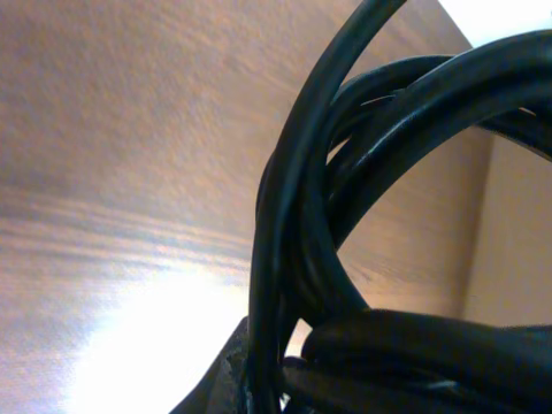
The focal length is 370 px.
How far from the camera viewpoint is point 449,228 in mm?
638

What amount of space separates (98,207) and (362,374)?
241 millimetres

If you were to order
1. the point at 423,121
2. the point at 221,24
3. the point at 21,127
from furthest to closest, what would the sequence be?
the point at 221,24, the point at 21,127, the point at 423,121

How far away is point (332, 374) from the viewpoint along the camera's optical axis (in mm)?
67

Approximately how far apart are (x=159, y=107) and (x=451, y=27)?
51.0cm

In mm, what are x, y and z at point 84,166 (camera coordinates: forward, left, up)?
(255, 127, 27)

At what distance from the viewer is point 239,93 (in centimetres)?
32.8

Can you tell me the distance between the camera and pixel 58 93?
24.0cm

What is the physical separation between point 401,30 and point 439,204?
280 millimetres

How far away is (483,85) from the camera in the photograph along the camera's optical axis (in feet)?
0.22

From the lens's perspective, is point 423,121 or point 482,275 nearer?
point 423,121

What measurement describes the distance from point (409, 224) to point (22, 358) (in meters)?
0.48

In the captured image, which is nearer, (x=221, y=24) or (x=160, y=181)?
(x=160, y=181)

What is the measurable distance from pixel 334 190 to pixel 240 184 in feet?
0.88

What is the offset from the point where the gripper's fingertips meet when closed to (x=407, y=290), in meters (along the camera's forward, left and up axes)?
(0.467, -0.198, -0.094)

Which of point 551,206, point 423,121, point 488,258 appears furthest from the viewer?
point 488,258

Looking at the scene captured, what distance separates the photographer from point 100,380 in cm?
27.5

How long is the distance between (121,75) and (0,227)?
12.2cm

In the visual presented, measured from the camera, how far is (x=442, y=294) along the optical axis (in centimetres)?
64.8

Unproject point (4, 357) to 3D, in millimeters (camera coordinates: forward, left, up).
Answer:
(236, 166, -92)

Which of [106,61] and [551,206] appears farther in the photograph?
[551,206]

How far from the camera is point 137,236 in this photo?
0.925 ft

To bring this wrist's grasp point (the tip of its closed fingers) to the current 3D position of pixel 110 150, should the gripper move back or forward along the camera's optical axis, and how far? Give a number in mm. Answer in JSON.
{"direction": "forward", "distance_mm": 169}

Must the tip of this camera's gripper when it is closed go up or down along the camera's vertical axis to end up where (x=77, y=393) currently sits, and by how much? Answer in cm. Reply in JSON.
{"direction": "down", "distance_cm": 9.7}

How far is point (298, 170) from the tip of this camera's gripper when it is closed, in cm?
4.8

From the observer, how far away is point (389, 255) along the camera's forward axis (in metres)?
0.52

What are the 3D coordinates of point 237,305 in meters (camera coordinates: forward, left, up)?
(0.349, 0.035, -0.091)
